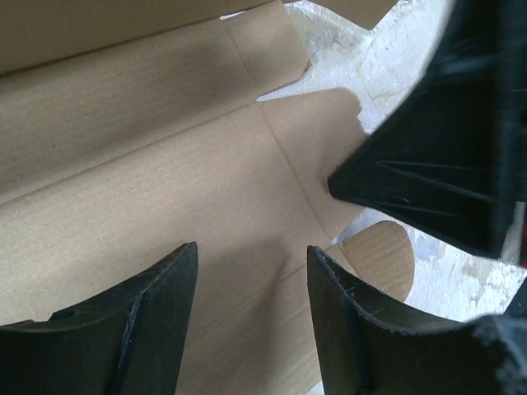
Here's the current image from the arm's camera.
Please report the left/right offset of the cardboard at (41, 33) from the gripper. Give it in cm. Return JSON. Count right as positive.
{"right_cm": -8.2}

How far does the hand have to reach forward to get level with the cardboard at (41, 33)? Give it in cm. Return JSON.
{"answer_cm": 5.4}

